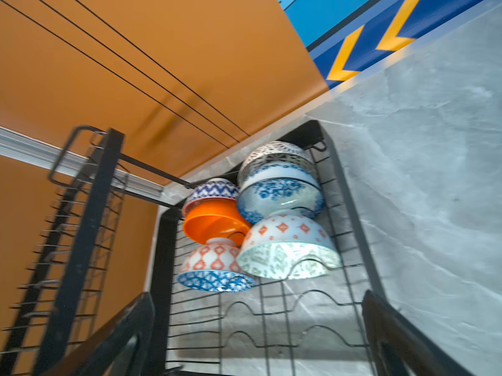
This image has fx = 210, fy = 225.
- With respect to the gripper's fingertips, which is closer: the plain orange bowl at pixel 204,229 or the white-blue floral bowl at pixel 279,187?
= white-blue floral bowl
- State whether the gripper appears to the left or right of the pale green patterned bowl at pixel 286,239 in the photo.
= left
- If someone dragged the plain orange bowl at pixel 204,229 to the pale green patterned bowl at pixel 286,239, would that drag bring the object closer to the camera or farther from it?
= closer
